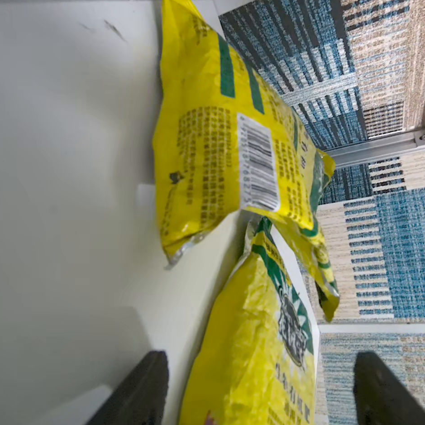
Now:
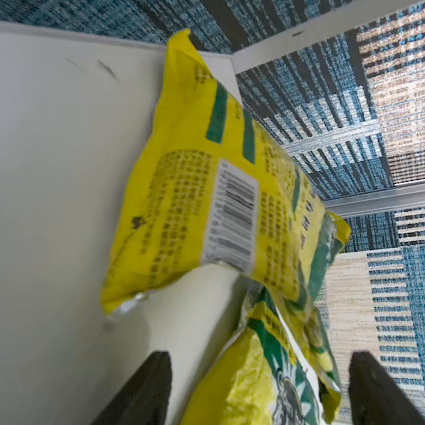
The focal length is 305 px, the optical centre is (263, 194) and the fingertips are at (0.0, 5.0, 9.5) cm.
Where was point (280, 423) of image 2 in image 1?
[284, 328]
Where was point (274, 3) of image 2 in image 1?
out of view
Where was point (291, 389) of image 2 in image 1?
[289, 304]
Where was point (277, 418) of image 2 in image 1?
[282, 324]
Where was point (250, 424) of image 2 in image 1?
[264, 325]
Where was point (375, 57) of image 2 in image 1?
[355, 9]
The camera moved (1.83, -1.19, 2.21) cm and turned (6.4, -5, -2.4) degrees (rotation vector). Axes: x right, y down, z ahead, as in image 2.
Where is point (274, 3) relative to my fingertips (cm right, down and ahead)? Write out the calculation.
Match in image 1: out of view, so can't triangulate
Depth ≈ 22.2 cm
Right of the camera ≈ 0.8 cm
Down from the camera ≈ -13.1 cm
From the fingertips = (right, down, depth) - fingertips = (0.8, -13.1, 22.2) - (0.0, 5.0, 9.5) = (0.8, -18.1, 12.7) cm
Is that point where the fingertips would close? no
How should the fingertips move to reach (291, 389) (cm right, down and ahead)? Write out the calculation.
Match in image 1: (289, 304)
Lens distortion: small, but non-square pixels can throw off triangulation
Depth ≈ 15.0 cm
Right of the camera ≈ 1.4 cm
Down from the camera ≈ 9.0 cm
From the fingertips = (right, down, depth) - fingertips = (1.4, 9.0, 15.0) - (0.0, 5.0, 9.5) = (1.4, 4.0, 5.5) cm
Is that point where the fingertips would close? no
